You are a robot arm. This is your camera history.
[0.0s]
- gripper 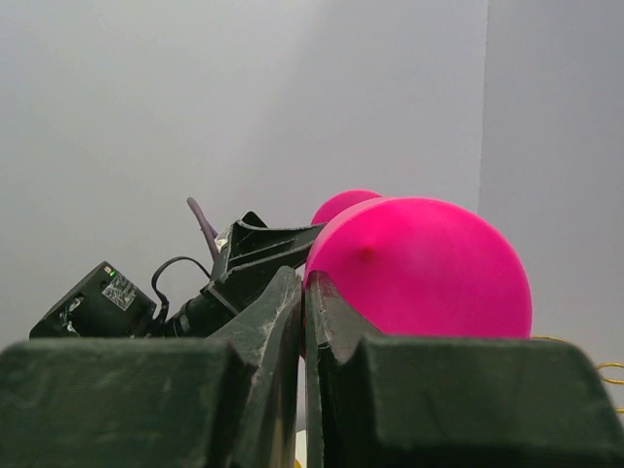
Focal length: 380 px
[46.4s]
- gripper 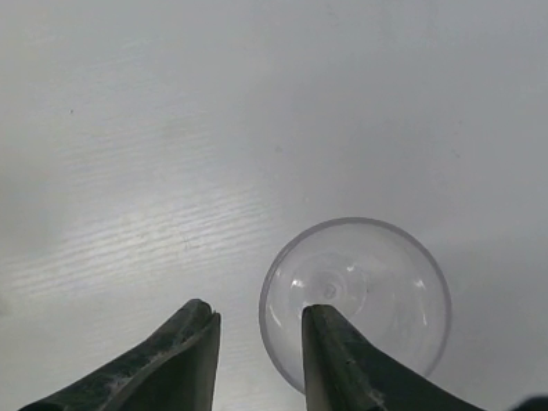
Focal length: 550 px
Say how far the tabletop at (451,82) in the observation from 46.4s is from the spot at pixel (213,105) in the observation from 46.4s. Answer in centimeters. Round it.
16 centimeters

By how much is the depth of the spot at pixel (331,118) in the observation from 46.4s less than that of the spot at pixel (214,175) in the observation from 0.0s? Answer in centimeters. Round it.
22 centimeters

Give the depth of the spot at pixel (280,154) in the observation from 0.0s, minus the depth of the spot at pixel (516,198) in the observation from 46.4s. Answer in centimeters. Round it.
25 centimeters

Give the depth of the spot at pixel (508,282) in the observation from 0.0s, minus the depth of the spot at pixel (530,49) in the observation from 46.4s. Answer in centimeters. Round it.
-23 centimeters

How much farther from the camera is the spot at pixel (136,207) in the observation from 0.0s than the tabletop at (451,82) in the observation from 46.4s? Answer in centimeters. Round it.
19 centimeters

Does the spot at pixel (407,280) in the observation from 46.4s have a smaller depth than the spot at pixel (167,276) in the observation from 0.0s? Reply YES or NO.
YES

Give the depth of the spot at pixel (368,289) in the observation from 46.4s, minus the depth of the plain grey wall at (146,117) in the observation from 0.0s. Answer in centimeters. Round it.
-18 centimeters

